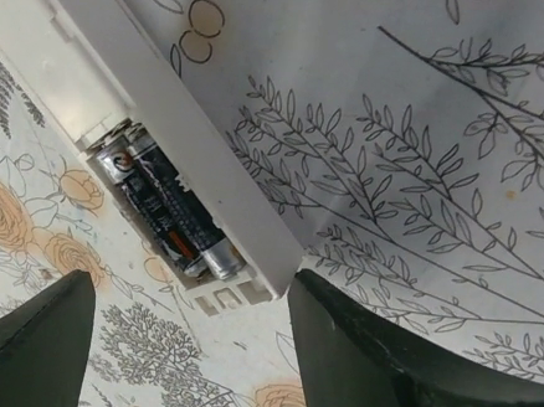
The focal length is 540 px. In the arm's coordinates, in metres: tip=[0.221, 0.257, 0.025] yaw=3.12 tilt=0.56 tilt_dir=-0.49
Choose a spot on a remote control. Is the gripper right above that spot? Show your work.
Remote control: pixel (72, 46)
Spot straight below the gripper: (190, 280)
Offset right in the picture ≈ -0.028 m
Offset up in the picture ≈ 0.062 m
Picture right, in the arm's axes = (cos(yaw), sin(yaw)) = (cos(3.12), sin(3.12)) = (-1.000, 0.022)
Picture up, in the arm's axes = (-sin(yaw), cos(yaw)) = (-0.022, -1.000)
Move = offset right × picture right + offset up × picture up = -0.028 × (-1.000, 0.022) + 0.062 × (-0.022, -1.000) = (0.027, -0.063) m
New position = tip + move = (0.221, 0.257) + (0.027, -0.063) = (0.248, 0.194) m
Distance to move = √(0.027² + (-0.063)²) = 0.069 m
Lined up (within 0.02 m)? 0.069 ≥ 0.02, so no
